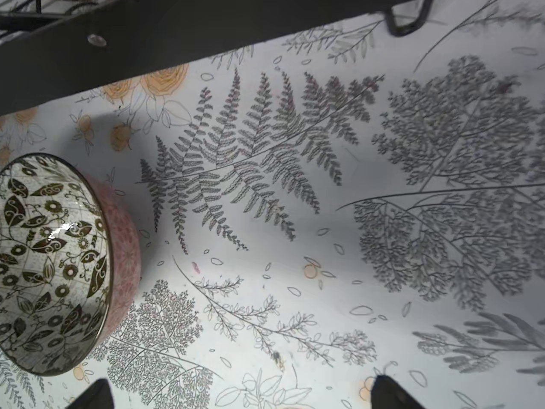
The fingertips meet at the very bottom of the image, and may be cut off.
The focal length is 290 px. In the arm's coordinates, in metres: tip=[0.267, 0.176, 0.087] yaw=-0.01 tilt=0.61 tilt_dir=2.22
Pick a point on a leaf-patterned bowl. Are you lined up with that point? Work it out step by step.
Leaf-patterned bowl: pixel (43, 255)
Going straight down, the gripper lands at: (294, 325)
Gap right in the picture ≈ -0.174 m
Gap up in the picture ≈ 0.034 m
Picture right, in the arm's axes = (cos(yaw), sin(yaw)) = (cos(-0.01), sin(-0.01)) = (1.000, -0.010)
Picture up, in the arm's axes = (-sin(yaw), cos(yaw)) = (0.010, 1.000)
Move = gap right * picture right + gap up * picture up = -0.174 * (1.000, -0.010) + 0.034 * (0.010, 1.000) = (-0.174, 0.036) m
New position = tip + move = (0.267, 0.176) + (-0.174, 0.036) = (0.093, 0.212) m
Distance to move = sqrt((-0.174)^2 + 0.036^2) = 0.178 m
Lined up (within 0.02 m)? 0.178 >= 0.02, so no
